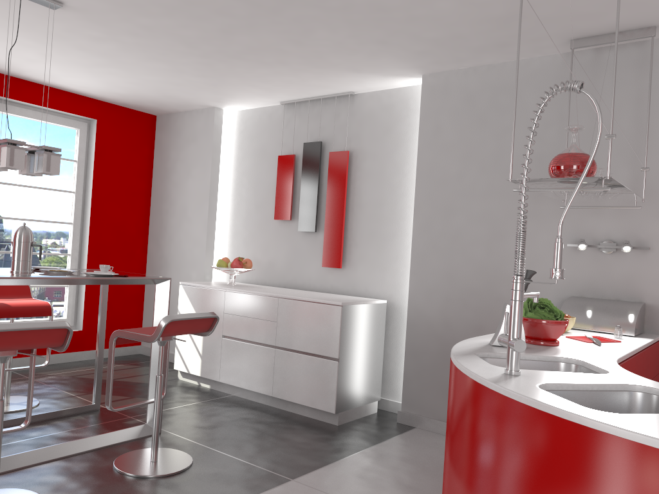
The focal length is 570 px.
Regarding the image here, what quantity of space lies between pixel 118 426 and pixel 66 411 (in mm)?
424

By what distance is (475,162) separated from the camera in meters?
3.98

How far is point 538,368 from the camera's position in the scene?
222 centimetres

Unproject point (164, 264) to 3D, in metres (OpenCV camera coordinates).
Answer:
(-1.74, 0.18, 6.03)

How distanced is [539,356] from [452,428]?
0.51 m

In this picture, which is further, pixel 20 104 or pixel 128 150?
pixel 128 150

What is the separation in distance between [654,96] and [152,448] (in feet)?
11.5

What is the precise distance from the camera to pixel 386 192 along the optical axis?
465 centimetres

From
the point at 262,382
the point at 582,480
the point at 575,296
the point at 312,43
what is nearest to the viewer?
the point at 582,480

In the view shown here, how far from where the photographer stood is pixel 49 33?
390cm

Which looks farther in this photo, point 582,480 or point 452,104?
point 452,104

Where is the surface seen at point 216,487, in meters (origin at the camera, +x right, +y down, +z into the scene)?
(-0.57, 1.22, 2.89)

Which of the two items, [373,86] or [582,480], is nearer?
[582,480]

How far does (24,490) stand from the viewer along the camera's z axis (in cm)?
270

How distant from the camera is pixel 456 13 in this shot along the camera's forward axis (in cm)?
317

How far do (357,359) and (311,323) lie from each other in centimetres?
44

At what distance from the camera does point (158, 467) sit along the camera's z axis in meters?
3.08

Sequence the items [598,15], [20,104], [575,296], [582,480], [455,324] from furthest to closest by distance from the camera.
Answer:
[20,104] > [455,324] > [575,296] > [598,15] > [582,480]

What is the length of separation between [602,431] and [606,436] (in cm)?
1

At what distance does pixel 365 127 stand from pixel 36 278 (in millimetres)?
2843

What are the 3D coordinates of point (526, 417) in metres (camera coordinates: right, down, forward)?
(0.52, 0.45, 1.50)

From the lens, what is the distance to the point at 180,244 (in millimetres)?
5885

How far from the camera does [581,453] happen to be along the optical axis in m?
1.34
